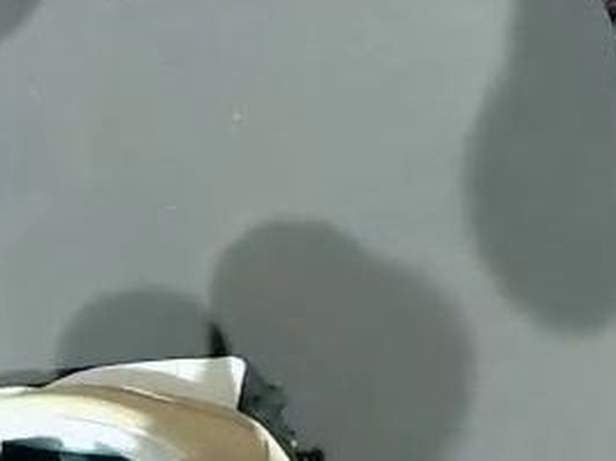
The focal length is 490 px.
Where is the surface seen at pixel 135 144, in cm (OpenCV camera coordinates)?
(-7.5, -4.1, 20.9)

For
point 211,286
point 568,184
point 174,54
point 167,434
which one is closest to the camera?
point 167,434

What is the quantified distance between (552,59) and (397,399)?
0.722ft

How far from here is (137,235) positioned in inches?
7.89

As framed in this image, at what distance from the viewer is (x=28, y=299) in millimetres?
187

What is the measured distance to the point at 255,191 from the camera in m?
0.212

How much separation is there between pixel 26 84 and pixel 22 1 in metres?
0.060

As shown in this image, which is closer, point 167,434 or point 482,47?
point 167,434

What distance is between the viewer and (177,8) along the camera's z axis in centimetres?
22.7

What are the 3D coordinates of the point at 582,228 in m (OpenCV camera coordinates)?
(0.149, -0.010, 0.239)

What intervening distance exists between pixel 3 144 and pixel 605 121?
0.328m

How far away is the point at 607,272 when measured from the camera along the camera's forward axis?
0.237 m

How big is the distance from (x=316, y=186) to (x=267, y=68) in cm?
6.3

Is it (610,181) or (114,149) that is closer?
(114,149)

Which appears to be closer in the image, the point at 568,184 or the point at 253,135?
the point at 253,135

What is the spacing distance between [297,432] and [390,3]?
0.222 metres

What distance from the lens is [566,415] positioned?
0.708 feet

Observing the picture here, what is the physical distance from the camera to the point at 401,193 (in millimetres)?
223

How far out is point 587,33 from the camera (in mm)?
273

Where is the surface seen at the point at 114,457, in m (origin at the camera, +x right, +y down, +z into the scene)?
(-0.068, 0.078, 0.150)

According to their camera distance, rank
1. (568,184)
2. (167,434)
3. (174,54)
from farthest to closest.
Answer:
(568,184) > (174,54) > (167,434)

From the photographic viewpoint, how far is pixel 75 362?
0.185 m

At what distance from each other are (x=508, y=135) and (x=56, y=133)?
0.722 ft
